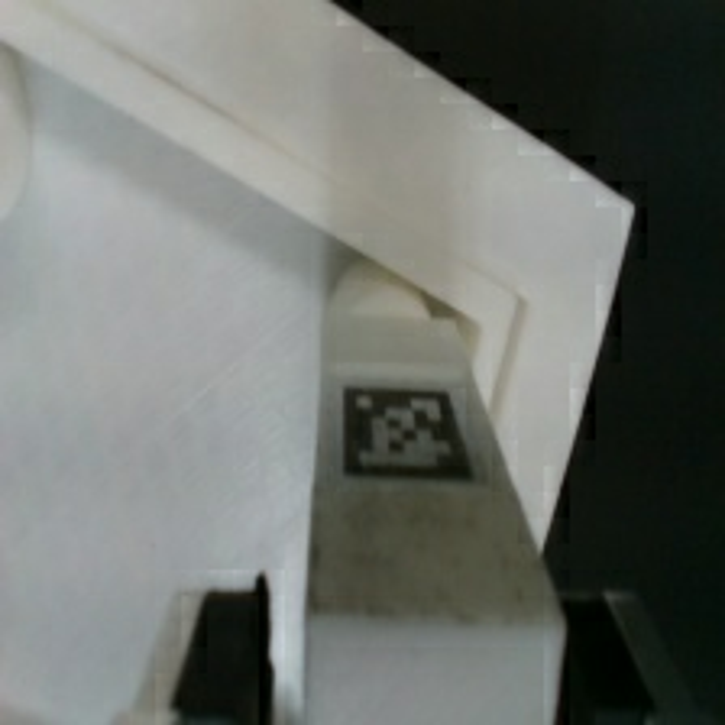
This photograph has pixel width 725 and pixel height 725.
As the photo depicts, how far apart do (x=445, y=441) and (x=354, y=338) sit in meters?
0.03

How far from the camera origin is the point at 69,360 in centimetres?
14.6

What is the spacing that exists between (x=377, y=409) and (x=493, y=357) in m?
0.04

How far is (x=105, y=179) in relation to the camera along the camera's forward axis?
0.14 metres

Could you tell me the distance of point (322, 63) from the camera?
0.11 metres

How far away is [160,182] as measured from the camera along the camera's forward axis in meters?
0.14

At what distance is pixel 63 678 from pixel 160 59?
12.1 cm

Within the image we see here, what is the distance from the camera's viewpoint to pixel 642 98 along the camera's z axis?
5.66 inches

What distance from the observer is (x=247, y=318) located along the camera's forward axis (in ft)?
0.48

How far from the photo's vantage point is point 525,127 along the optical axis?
0.14 meters

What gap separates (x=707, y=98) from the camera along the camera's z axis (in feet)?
0.47

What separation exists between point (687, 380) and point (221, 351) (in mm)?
143

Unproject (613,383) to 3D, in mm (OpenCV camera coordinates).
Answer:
(76, 5, 159)

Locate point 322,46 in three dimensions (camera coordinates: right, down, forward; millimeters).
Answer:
(-10, -37, 109)

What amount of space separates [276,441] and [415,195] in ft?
0.21

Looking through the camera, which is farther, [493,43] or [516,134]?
[493,43]

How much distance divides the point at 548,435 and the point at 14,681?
169mm

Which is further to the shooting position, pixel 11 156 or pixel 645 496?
pixel 645 496

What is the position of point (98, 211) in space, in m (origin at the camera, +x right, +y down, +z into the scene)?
(-0.073, -0.022, 0.139)

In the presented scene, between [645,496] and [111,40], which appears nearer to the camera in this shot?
[111,40]

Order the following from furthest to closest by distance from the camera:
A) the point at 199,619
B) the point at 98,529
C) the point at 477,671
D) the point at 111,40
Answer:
the point at 98,529 → the point at 111,40 → the point at 199,619 → the point at 477,671

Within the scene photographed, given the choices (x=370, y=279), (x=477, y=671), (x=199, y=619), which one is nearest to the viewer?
(x=477, y=671)

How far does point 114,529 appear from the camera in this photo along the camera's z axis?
156mm
